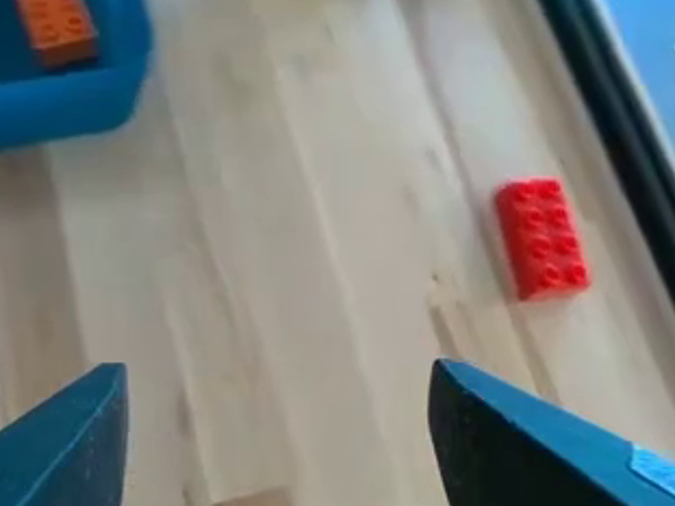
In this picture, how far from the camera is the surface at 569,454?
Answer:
7.7 cm.
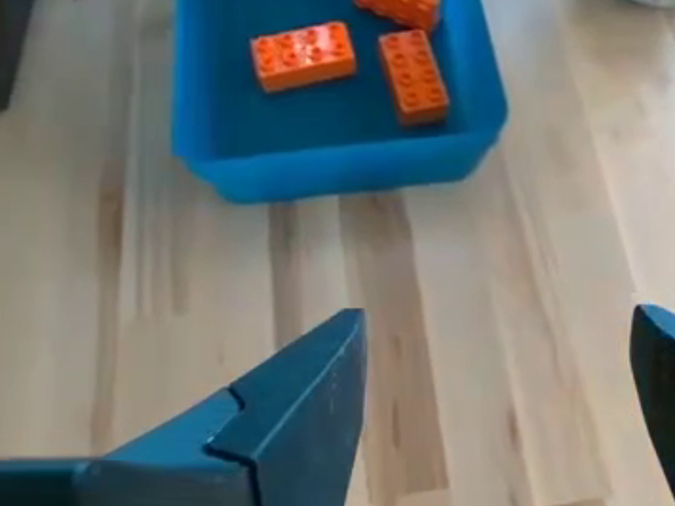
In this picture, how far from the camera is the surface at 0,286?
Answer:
40.1 cm.
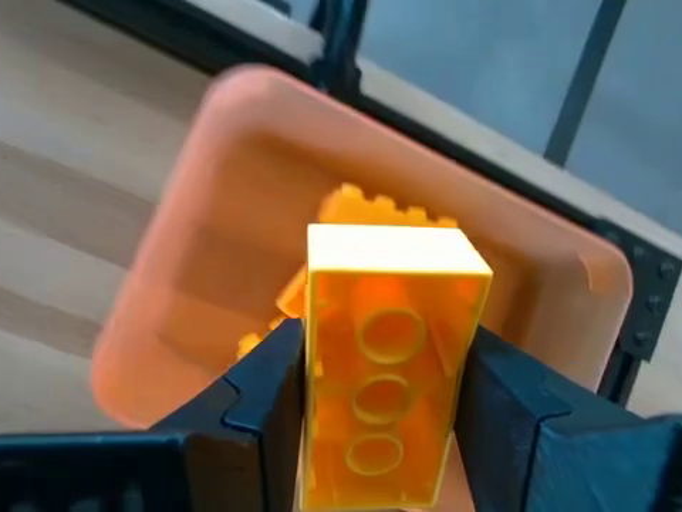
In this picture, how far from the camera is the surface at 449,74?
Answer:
120.8 cm.
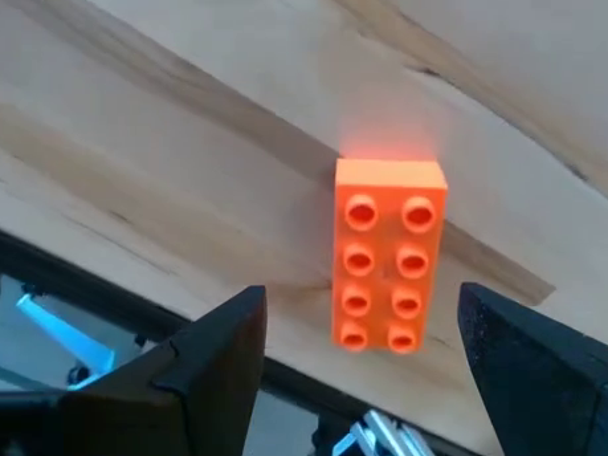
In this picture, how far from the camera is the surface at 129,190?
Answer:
15.6 cm.
